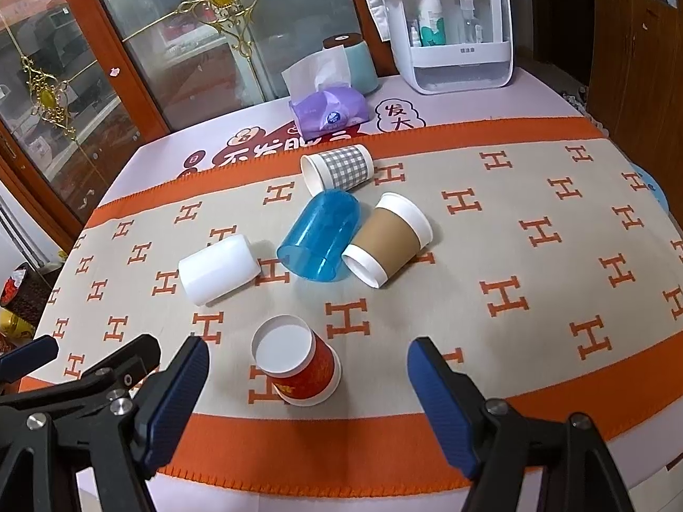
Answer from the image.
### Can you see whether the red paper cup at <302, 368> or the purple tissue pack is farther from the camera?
purple tissue pack

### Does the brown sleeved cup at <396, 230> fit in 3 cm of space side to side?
No

